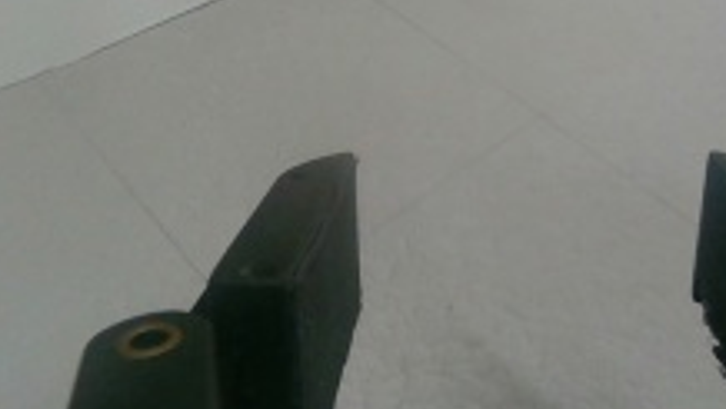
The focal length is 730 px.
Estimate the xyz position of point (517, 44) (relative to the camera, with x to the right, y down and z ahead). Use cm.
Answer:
(4.5, -4.7, 20.5)

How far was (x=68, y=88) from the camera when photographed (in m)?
0.201

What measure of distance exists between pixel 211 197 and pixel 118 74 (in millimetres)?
54

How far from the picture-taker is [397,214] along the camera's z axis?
169mm

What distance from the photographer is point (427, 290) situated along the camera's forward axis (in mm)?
155

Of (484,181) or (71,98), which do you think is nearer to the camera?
(484,181)

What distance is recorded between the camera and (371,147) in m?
0.183

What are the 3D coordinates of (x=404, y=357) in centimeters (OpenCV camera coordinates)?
(0.9, 3.0, 14.6)

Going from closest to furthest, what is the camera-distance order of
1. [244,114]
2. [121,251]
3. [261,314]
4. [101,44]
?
1. [261,314]
2. [121,251]
3. [244,114]
4. [101,44]

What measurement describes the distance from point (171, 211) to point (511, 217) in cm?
7.8

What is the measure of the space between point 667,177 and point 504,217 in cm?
4.4

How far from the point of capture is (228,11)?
221 millimetres

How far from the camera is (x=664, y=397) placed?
0.448ft

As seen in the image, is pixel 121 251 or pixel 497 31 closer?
pixel 121 251

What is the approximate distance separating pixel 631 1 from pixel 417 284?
125 millimetres

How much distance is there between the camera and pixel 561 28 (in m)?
0.210

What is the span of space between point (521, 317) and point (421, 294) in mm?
22

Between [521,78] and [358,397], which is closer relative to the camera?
[358,397]

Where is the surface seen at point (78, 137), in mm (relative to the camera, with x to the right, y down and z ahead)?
(-69, -17, 190)

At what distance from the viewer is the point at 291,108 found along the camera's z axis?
0.632ft

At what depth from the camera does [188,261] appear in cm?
16.4

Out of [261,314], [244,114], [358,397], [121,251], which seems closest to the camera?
[261,314]
